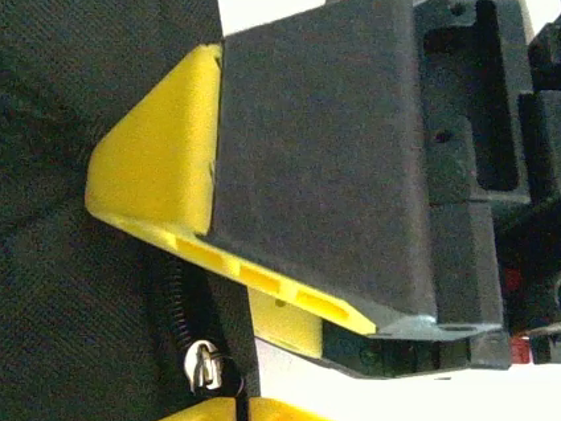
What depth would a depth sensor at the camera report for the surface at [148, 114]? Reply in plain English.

Somewhere near 8.7 centimeters.

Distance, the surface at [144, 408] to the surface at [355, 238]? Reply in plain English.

They're about 6.3 centimeters apart.

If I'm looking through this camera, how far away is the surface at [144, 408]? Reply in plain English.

About 10.7 centimeters from the camera.

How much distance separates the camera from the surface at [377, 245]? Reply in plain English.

The surface at [377, 245] sits about 7.7 centimeters away.

